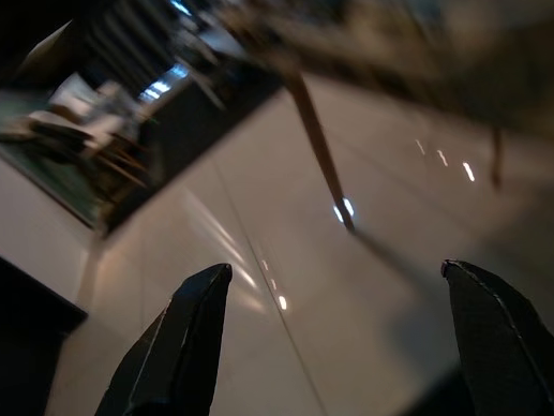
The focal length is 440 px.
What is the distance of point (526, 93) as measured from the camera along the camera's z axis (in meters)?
0.201

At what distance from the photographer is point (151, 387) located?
7.1 cm

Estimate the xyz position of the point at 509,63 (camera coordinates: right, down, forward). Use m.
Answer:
(0.106, -0.066, 0.190)

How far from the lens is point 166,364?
0.075 metres

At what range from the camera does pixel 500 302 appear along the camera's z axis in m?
0.083

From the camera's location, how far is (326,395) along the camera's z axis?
1.003m

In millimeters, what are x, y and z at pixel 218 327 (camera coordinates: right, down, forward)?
(-13, 26, 95)

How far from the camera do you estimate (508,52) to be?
0.186 metres

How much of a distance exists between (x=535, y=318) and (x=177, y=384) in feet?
0.221

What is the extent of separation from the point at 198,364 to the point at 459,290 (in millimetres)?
63

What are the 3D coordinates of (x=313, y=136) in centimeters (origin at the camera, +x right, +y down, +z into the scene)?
(10.6, -20.5, 123.3)

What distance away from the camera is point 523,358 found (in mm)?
72

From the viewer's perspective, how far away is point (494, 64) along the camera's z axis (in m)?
0.188

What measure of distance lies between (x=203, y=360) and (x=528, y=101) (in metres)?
0.199

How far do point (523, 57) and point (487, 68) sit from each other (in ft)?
0.065

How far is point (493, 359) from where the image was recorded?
8.1 cm
